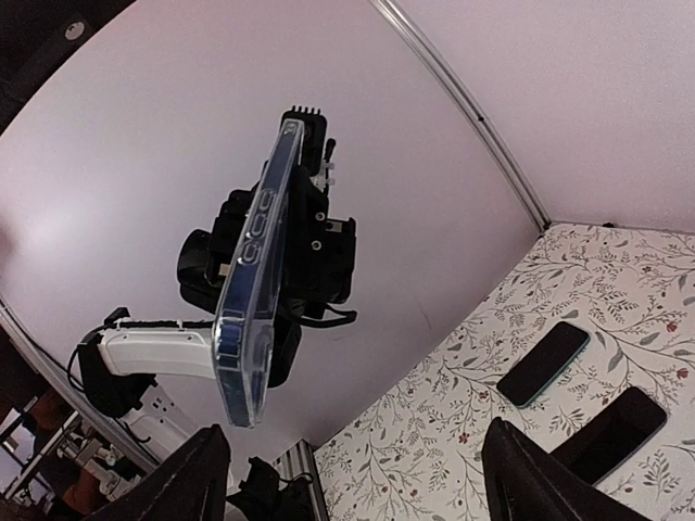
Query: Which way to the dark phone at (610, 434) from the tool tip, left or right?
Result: right
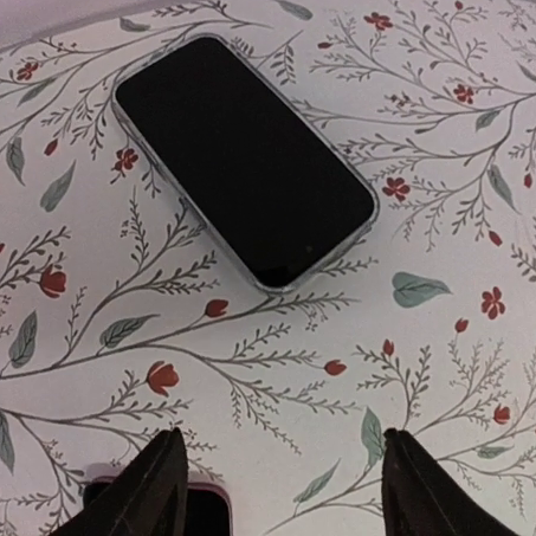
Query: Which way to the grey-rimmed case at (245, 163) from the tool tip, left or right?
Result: left
